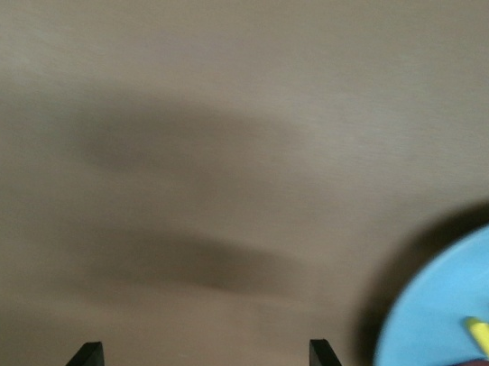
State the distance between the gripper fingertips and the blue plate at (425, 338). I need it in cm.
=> approximately 14.8 cm
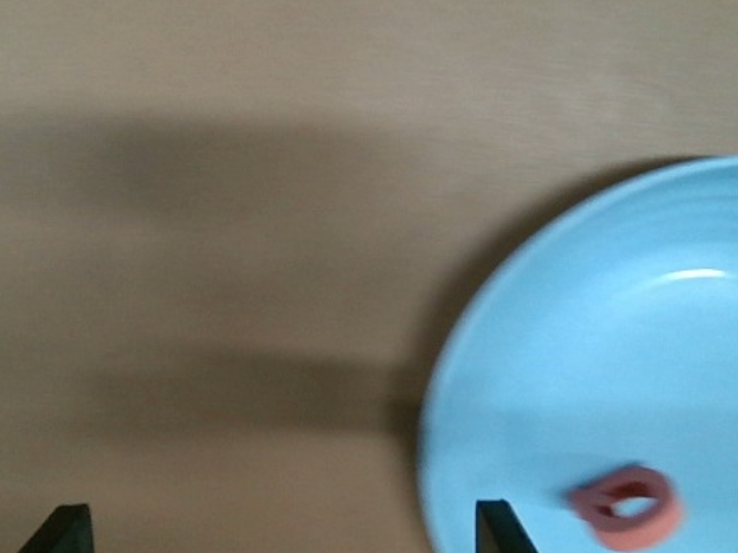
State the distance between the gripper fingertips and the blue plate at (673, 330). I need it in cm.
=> approximately 14.6 cm
